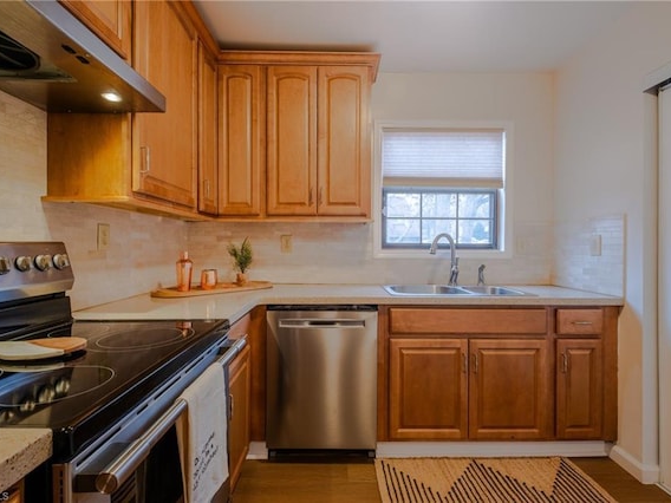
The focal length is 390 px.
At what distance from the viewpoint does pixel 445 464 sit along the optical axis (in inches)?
80.6

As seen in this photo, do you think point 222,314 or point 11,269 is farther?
point 222,314

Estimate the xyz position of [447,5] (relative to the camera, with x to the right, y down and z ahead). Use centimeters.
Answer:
(57, -127, 198)

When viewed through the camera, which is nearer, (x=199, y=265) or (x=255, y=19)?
(x=255, y=19)

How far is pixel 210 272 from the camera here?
89.3 inches

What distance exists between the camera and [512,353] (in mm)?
2061

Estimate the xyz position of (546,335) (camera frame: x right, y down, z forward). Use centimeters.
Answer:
(113, 45, 206)

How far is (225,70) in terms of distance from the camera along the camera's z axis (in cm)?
235

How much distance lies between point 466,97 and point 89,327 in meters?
2.63

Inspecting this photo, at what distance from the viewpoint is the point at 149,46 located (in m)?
1.50

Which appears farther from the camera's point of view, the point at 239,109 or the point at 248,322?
the point at 239,109

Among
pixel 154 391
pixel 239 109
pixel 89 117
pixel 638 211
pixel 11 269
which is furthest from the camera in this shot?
pixel 239 109

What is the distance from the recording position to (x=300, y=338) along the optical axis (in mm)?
2024

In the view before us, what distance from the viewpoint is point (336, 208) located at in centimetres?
238

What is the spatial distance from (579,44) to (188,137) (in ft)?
7.75

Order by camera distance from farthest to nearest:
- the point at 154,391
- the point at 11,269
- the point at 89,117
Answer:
the point at 89,117 → the point at 11,269 → the point at 154,391

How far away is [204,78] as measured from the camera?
216cm

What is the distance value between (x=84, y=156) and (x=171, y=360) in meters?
0.90

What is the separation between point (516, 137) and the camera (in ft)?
8.93

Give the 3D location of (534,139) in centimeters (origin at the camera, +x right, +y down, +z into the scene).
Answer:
(141, -79, 272)

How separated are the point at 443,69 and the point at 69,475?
9.41 ft

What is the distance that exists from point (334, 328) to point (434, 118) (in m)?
1.67

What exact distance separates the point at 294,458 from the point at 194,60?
2174mm
